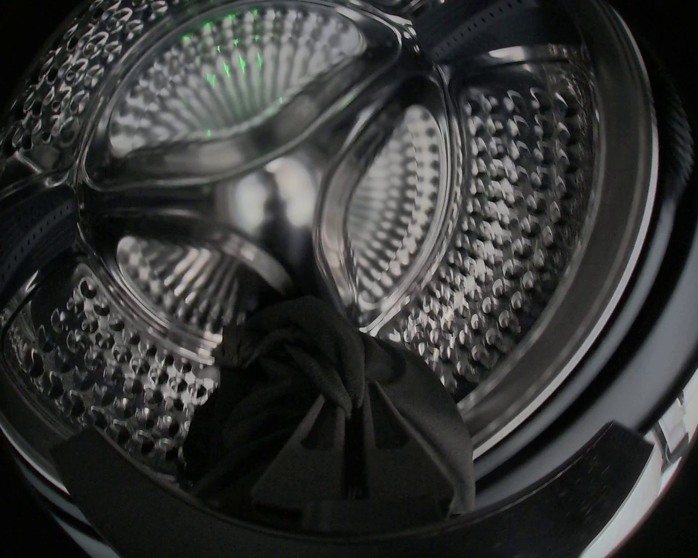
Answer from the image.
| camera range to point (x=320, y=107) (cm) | 12.6 |
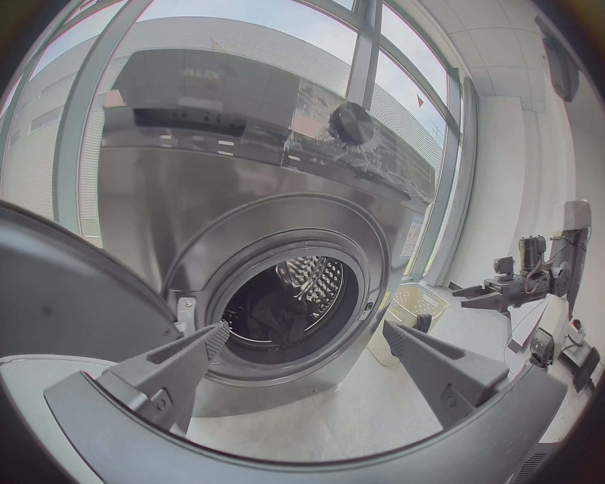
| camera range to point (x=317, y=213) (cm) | 22.5 |
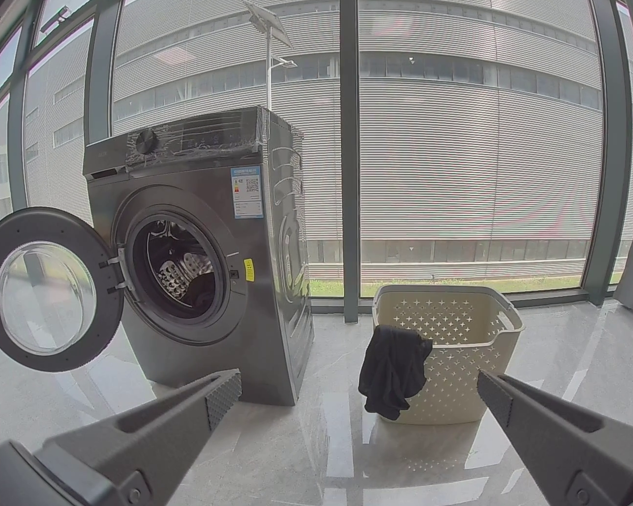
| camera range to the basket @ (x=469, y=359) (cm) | 51.0 |
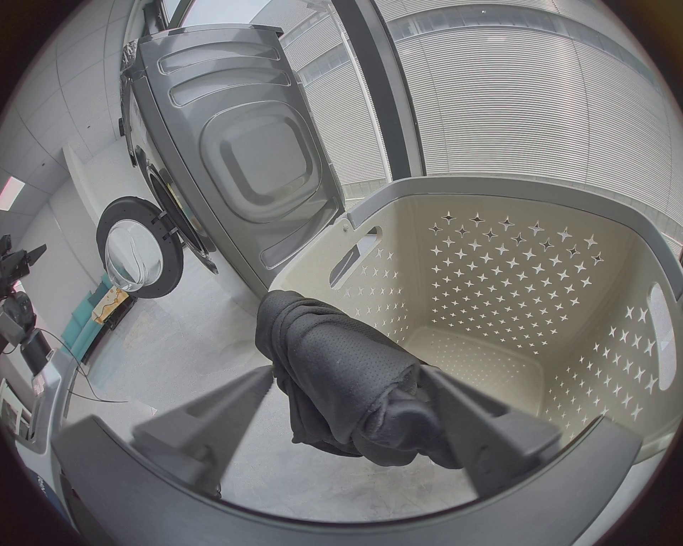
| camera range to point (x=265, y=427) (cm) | 35.7 |
